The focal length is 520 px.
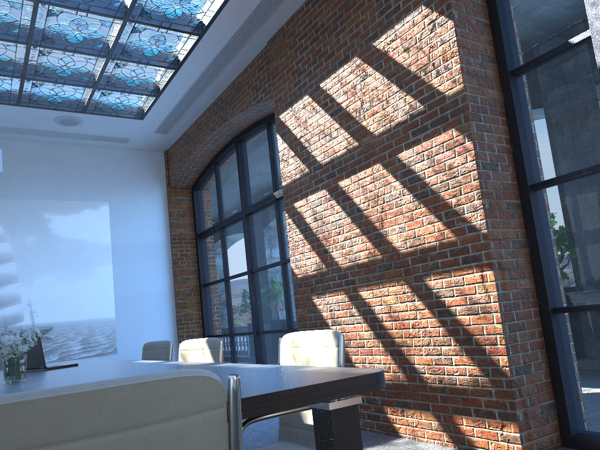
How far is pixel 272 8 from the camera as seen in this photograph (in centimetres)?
507

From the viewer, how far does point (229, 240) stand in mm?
7744

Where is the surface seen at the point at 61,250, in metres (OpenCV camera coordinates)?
(-3.52, 0.07, 7.65)

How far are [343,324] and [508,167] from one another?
6.34ft

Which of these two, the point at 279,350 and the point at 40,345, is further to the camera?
the point at 40,345

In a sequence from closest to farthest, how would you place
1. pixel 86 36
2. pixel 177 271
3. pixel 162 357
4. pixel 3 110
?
pixel 162 357 → pixel 86 36 → pixel 3 110 → pixel 177 271

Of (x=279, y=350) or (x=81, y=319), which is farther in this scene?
(x=81, y=319)

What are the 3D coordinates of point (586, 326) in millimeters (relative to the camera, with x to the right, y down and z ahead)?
(1794, 506, 3247)

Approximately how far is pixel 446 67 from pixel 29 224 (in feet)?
20.8

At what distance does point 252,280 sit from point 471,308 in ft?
13.3

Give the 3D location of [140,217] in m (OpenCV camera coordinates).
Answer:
(-2.57, -0.46, 8.36)

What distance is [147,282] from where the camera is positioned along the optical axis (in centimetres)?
824

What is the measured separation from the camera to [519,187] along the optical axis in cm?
354

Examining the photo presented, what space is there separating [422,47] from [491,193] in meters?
1.19

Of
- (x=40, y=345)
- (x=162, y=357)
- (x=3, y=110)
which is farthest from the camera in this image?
(x=3, y=110)

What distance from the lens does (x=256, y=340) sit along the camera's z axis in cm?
692

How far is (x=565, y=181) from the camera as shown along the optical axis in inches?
131

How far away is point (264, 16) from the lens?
5.17 meters

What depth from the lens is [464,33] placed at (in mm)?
3534

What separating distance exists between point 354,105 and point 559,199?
72.1 inches

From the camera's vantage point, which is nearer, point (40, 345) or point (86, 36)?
point (40, 345)

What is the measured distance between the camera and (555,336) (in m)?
3.35

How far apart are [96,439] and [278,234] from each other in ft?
18.5
